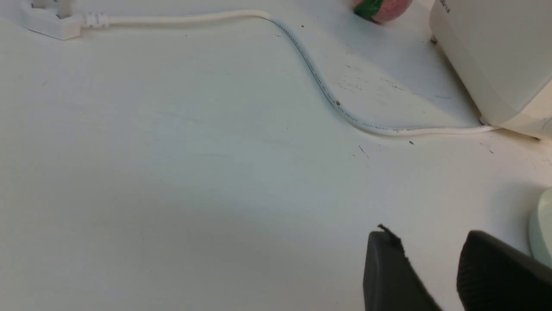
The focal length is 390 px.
Say the depth of the plug located at (x=52, y=21).
~25 cm
Say the depth of the surface at (x=344, y=239).
~24 cm
Say the depth of the surface at (x=447, y=273).
~26 cm
